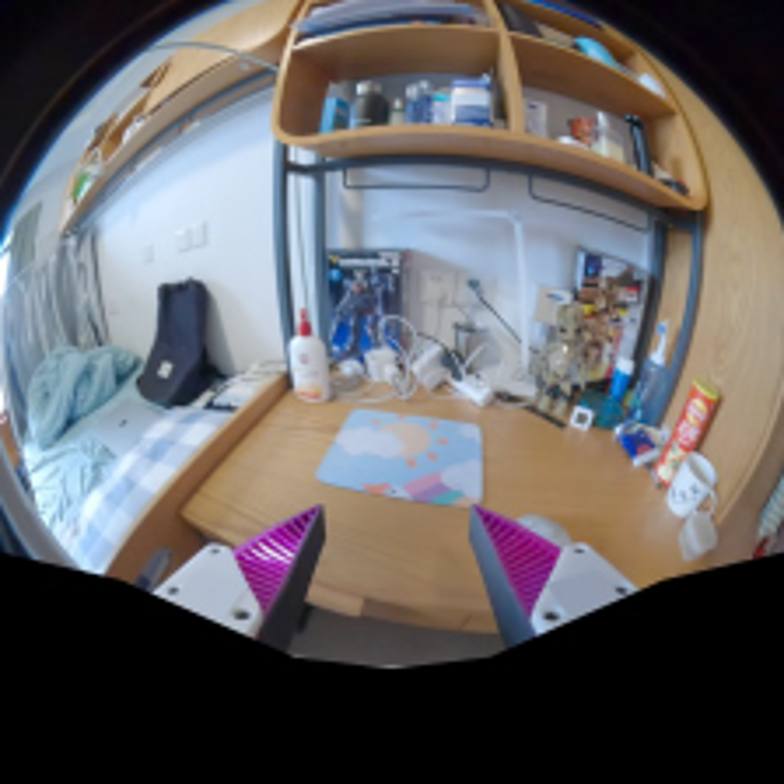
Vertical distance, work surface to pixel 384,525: 0 mm
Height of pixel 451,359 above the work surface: 89 mm
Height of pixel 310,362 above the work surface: 98 mm
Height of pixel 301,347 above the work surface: 131 mm
